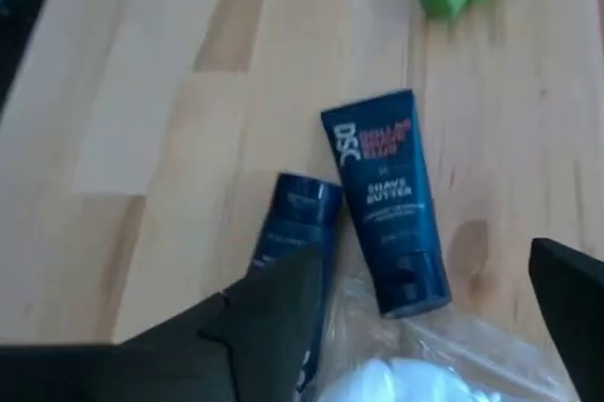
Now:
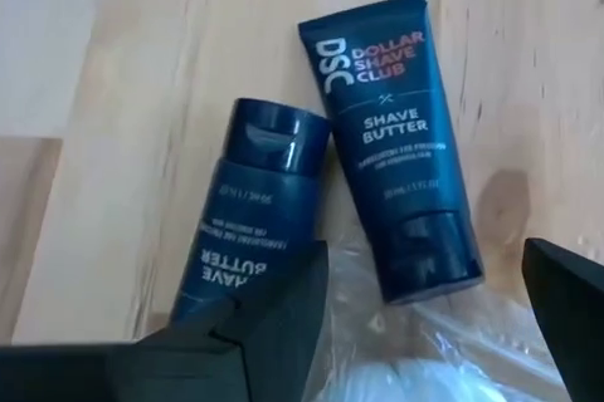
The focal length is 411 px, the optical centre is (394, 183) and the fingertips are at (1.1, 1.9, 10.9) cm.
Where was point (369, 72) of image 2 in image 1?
[372, 150]
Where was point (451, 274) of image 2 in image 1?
[426, 296]
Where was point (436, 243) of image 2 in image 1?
[417, 275]
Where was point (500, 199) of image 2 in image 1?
[467, 243]
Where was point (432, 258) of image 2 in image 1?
[414, 285]
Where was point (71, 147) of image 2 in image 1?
[152, 203]
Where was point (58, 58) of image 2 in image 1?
[143, 136]
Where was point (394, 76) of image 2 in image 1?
[389, 153]
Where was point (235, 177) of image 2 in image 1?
[278, 227]
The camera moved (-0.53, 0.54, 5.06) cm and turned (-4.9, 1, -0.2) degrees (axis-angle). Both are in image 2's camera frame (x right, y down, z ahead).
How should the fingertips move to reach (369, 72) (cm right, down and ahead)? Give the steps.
Same point in image 1: (372, 150)
Lens distortion: small
With the camera's turn undone = (372, 150) rotated by (4.9, -1, 0.2) degrees = (365, 114)
Parallax in y = 114 − 72 = 42 px
Pixels from centre = 114 − 183 = -69 px
Depth = (focal length × move down − pixels from centre × move ahead) ÷ parallax = (411 × 0.54 − (-69) × 5.06) ÷ 42 = (221.94 − (-349.14)) ÷ 42 = 571.08 ÷ 42 = 13.6 cm
Right of the camera = (x − centre x) × depth ÷ focal length = (369 − 394) × 13.6 ÷ 411 = -0.8 cm
Down from the camera = (y − centre y) × depth ÷ focal length = (72 − 183) × 13.6 ÷ 411 = -3.7 cm
From the fingertips = (right, down, depth) − fingertips = (-0.8, -3.7, 13.6) − (1.1, 1.9, 10.9) = (-1.9, -5.6, 2.7) cm
Would the fingertips close on that exact spot? no
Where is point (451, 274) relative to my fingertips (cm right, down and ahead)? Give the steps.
Same point in image 1: (426, 296)
Lens distortion: small
With the camera's turn undone = (426, 296) rotated by (4.9, -1, 0.2) degrees = (418, 259)
Parallax in x = 418 − 451 = -33 px
Pixels from centre = 418 − 394 = 24 px
Depth = (focal length × move right − pixels from centre × move ahead) ÷ parallax = (411 × (-0.53) − 24 × 5.06) ÷ (-33) = (-217.83 − 121.44) ÷ (-33) = -339.27 ÷ (-33) = 10.3 cm
Right of the camera = (x − centre x) × depth ÷ focal length = (451 − 394) × 10.3 ÷ 411 = 1.4 cm
Down from the camera = (y − centre y) × depth ÷ focal length = (274 − 183) × 10.3 ÷ 411 = 2.3 cm
From the fingertips = (right, down, depth) − fingertips = (1.4, 2.3, 10.3) − (1.1, 1.9, 10.9) = (0.3, 0.4, -0.6) cm
Would the fingertips close on that exact spot? yes
